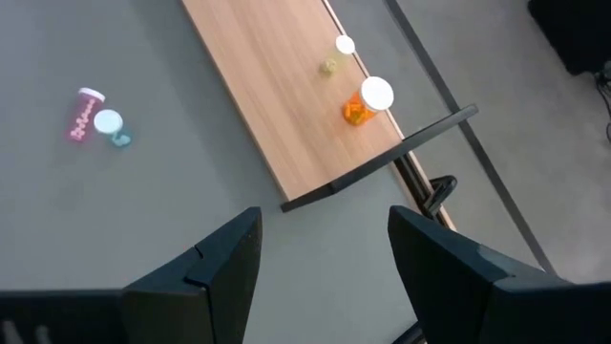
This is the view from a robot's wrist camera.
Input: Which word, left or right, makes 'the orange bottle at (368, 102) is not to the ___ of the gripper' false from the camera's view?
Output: Right.
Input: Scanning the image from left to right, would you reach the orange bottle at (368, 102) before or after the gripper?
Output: After.
